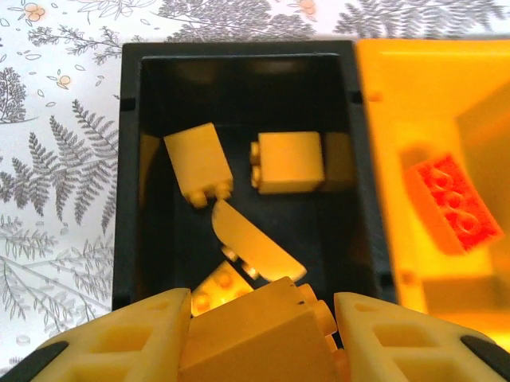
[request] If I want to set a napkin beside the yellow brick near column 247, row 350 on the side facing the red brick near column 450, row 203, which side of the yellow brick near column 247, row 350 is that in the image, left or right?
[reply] Right.
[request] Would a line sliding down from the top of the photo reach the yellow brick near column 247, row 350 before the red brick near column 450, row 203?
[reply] No.
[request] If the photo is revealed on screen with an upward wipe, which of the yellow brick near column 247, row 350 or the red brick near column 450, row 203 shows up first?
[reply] The yellow brick.
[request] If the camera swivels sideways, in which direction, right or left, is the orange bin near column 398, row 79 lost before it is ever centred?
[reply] Left.
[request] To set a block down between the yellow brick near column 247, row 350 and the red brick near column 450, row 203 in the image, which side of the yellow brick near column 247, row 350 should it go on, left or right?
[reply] Right.
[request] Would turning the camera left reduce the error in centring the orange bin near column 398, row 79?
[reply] No.
